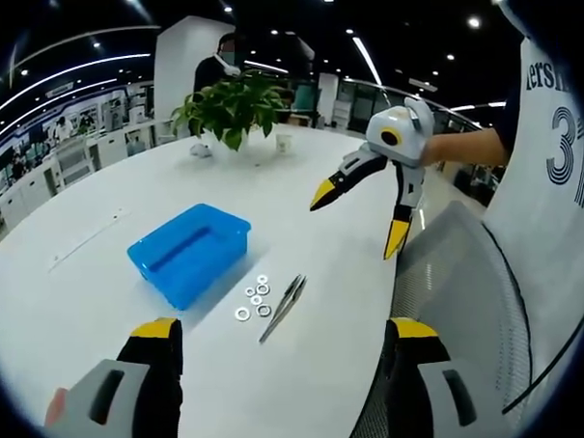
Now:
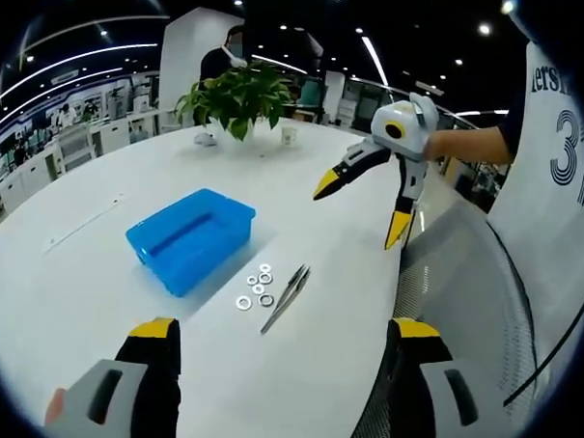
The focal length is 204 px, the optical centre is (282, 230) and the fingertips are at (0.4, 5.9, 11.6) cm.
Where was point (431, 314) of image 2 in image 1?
[429, 315]
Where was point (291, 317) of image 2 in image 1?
[289, 326]
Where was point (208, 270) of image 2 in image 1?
[208, 283]
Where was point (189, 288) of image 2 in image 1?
[191, 302]
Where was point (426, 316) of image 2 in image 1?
[424, 317]
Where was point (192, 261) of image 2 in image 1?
[192, 277]
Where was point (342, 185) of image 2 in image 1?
[338, 195]
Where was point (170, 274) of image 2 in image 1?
[172, 289]
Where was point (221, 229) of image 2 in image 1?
[219, 243]
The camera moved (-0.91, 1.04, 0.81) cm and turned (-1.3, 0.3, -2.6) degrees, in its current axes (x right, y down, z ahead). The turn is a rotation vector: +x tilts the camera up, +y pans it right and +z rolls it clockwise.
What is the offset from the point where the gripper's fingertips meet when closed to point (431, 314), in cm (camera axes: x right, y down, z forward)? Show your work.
Match in image 1: (429, 315)
Lens distortion: too large to triangulate
Depth by eye ≈ 21.2 cm
Right of the camera ≈ 21.0 cm
Down from the camera ≈ 11.9 cm
From the fingertips = (right, down, depth) - fingertips = (21.0, 11.9, 21.2) - (0.4, 5.9, 11.6) = (20.6, 6.0, 9.6) cm
Between the fingers? no
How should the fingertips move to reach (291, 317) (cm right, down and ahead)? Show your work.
Match in image 1: (289, 326)
Lens distortion: small
With the camera's turn undone = (289, 326) rotated by (1.3, -0.3, 2.6) degrees = (284, 321)
Shift in x = 284 - 291 = -7 px, too small to triangulate
Depth by eye ≈ 22.8 cm
Right of the camera ≈ 1.1 cm
Down from the camera ≈ 10.4 cm
From the fingertips = (right, down, depth) - fingertips = (1.1, 10.4, 22.8) - (0.4, 5.9, 11.6) = (0.7, 4.5, 11.2) cm
Between the fingers? no
